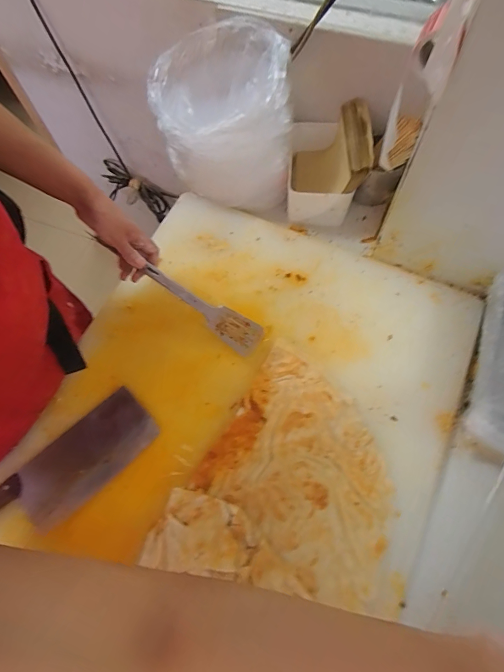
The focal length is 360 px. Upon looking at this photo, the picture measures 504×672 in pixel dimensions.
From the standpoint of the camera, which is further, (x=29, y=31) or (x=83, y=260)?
(x=83, y=260)

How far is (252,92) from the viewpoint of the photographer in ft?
1.868

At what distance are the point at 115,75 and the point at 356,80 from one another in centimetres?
54.2

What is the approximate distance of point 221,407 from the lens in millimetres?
565

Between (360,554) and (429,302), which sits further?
(429,302)

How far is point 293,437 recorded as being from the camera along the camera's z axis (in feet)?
1.746

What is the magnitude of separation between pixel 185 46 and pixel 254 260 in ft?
1.260

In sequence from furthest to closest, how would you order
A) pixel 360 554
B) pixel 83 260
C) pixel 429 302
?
pixel 83 260 → pixel 429 302 → pixel 360 554

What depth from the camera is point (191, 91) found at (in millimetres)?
649

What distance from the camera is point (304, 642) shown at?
25.3cm

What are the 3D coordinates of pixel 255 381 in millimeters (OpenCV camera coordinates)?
(6, 71, 569)

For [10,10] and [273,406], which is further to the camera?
[10,10]

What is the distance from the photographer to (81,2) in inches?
27.50

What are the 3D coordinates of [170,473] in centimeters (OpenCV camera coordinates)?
(-11.8, 19.9, 52.8)

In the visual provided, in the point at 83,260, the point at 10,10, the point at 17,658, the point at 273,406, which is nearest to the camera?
the point at 17,658

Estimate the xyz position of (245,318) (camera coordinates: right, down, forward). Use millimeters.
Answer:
(-9, -26, 551)

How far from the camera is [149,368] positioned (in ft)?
1.954

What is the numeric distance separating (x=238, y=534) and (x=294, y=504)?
0.083 metres

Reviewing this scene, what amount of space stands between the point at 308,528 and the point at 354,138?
617 millimetres

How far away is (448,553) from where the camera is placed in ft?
1.512

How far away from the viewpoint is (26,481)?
527 millimetres

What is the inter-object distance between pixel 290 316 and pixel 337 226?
0.226 metres

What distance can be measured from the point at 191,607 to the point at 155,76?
731 mm
